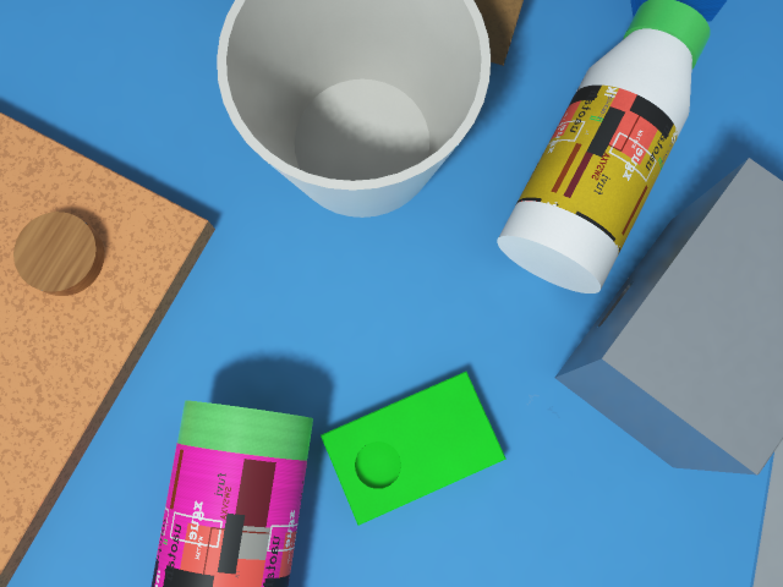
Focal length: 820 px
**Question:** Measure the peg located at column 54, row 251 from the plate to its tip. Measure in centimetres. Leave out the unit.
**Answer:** 0.9

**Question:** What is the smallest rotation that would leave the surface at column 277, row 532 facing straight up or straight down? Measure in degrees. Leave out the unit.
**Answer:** 53

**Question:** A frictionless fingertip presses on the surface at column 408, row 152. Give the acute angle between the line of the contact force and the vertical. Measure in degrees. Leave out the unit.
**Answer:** 0

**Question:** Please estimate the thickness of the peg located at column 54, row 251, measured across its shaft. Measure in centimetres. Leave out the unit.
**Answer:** 3.1

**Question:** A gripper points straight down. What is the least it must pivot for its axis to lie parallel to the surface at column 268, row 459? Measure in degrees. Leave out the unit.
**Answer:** 58

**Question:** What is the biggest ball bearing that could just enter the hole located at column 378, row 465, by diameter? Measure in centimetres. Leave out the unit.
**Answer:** 1.7

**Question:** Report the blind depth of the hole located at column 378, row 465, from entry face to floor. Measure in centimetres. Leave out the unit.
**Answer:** 0.4

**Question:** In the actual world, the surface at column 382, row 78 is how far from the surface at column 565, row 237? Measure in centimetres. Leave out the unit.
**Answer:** 10.7

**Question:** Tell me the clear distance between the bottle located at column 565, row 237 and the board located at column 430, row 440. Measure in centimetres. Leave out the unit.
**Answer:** 4.8

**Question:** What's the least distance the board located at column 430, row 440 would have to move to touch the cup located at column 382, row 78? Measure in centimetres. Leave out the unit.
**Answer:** 6.9

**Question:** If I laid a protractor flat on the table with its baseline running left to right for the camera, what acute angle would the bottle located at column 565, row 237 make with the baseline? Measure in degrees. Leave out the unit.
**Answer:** 62

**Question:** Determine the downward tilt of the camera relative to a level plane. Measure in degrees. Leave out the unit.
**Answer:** 80

